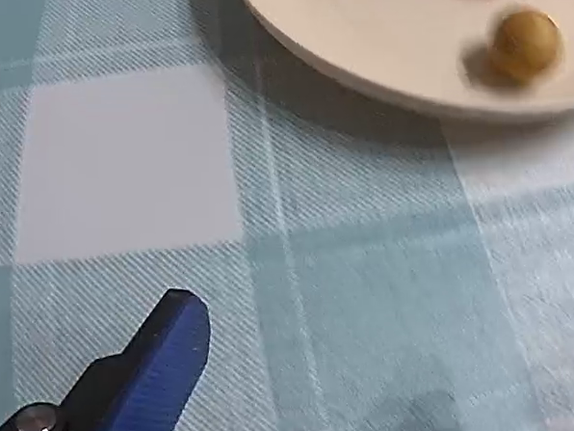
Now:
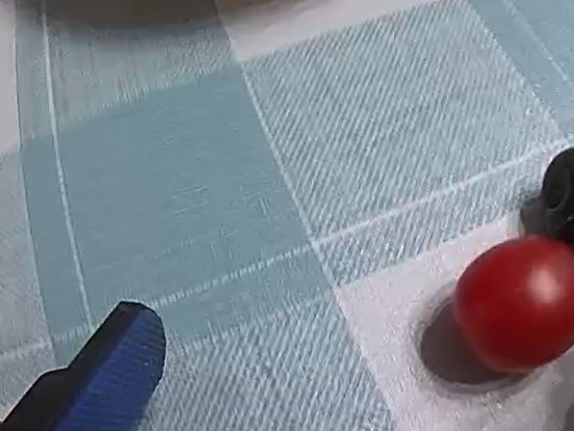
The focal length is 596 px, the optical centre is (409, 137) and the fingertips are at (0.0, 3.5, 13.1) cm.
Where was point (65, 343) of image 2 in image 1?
out of view
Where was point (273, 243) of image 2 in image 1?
[499, 378]
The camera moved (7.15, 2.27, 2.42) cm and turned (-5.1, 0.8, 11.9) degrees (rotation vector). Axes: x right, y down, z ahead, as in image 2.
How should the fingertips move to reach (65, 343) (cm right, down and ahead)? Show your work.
In image 1: out of view, so can't triangulate
Depth: about 12.5 cm
Right of the camera: about -8.7 cm
Down from the camera: about 5.2 cm
From the fingertips = (right, down, depth) - fingertips = (-8.7, 5.2, 12.5) - (0.0, 3.5, 13.1) = (-8.7, 1.7, -0.6) cm
Would closing now pinch that exact spot? no
